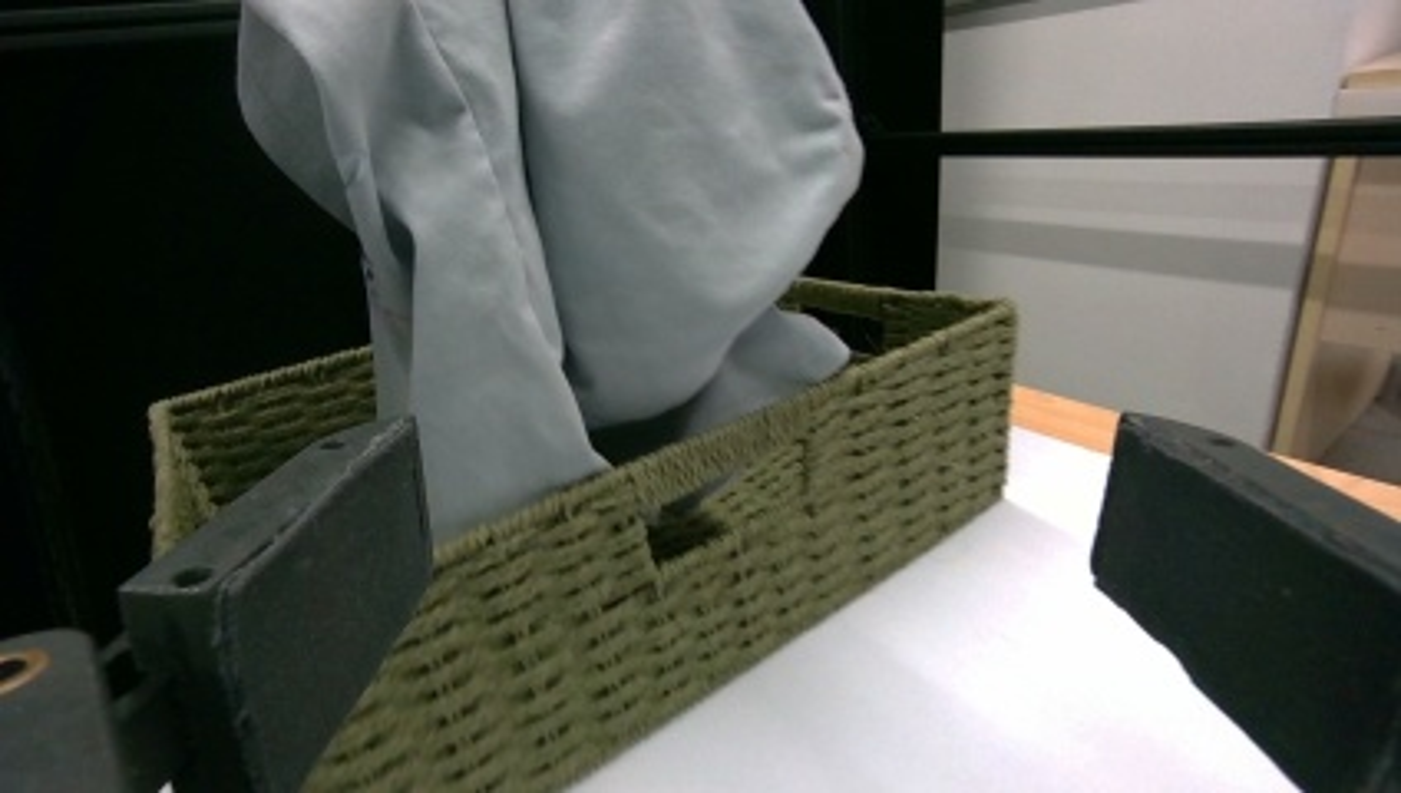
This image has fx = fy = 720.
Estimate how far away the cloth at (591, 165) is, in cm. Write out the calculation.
Actual span ≈ 17.9 cm
Edge pixels: (363, 262), (832, 65)
Span in pixels = √((832 − 363)² + (262 − 65)²) = 509 px
Distance from the camera = focal length × actual span / span in pixels = 720 × 17.9 / 509 = 25.3 cm
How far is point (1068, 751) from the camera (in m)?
0.263
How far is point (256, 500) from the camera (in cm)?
7.1
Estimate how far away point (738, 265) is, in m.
0.258
